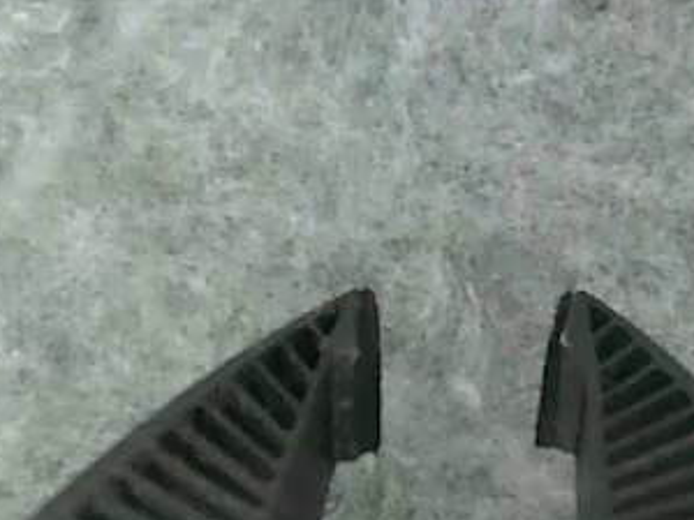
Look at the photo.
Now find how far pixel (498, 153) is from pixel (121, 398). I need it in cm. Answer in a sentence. The estimated distance from pixel (498, 153) to pixel (121, 398) is 5.9 cm.
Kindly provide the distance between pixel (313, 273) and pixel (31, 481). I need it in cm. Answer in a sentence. Pixel (31, 481) lies at a distance from pixel (313, 273) of about 4.3 cm.
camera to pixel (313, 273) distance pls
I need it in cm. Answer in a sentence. Pixel (313, 273) has a depth from the camera of 14.2 cm.
